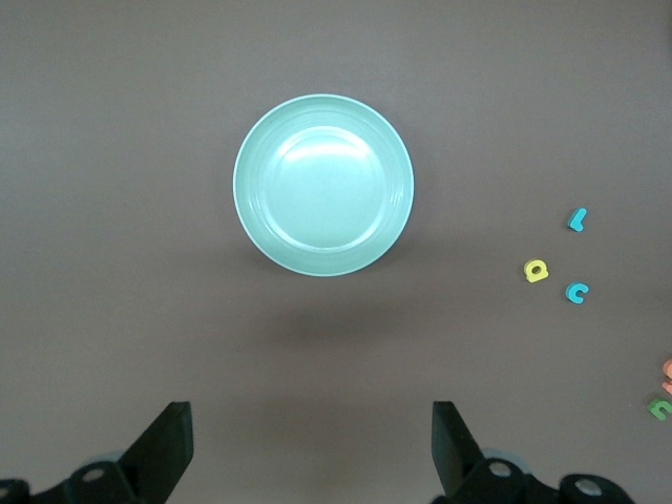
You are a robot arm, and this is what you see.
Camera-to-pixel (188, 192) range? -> 47.2 centimeters
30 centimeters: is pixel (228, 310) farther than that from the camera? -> Yes
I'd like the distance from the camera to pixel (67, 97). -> 45.2 centimeters
